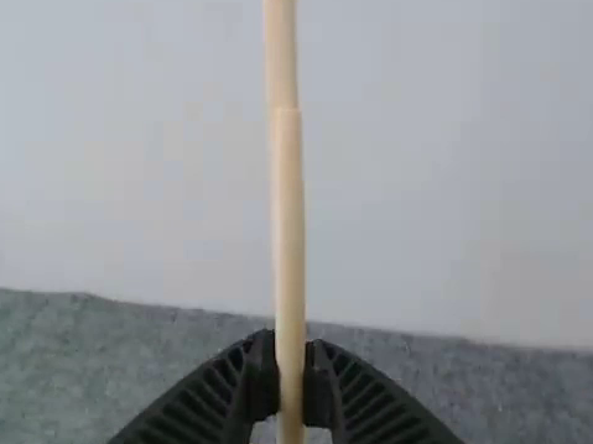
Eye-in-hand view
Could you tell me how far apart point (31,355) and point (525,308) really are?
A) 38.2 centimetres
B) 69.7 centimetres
A
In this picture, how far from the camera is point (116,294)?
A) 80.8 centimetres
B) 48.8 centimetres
B
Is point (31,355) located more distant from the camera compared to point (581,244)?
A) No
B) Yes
B
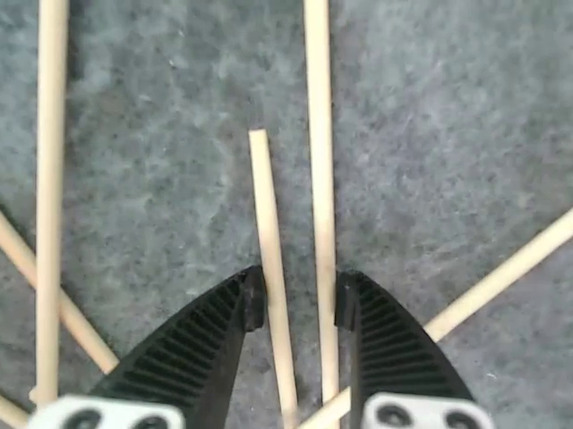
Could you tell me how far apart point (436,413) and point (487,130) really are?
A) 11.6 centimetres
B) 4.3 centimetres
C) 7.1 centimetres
C
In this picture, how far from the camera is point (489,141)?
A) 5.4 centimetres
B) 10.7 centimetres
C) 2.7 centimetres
B
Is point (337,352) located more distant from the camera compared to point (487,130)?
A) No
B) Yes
B
